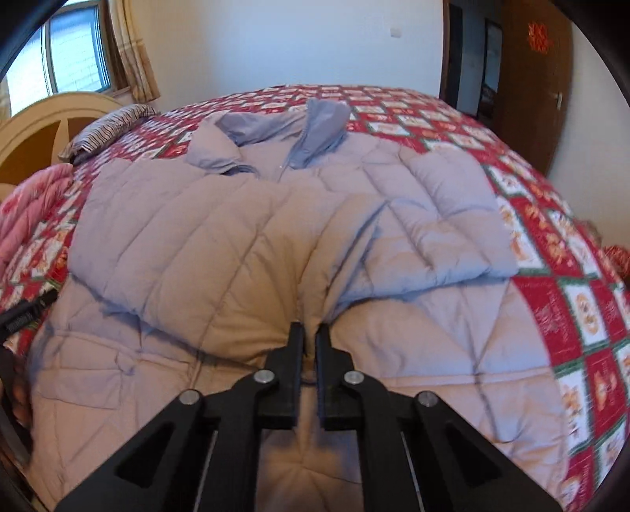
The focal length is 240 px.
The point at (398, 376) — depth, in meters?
Approximately 0.109 m.
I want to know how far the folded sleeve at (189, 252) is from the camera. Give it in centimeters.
Approximately 12.5 cm.
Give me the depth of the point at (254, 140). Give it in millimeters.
Approximately 344 mm.
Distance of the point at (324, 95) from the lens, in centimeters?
Approximately 73.1 cm.
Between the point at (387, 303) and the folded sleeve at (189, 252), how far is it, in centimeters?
Approximately 11.9 cm.
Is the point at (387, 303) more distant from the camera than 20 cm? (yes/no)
No.
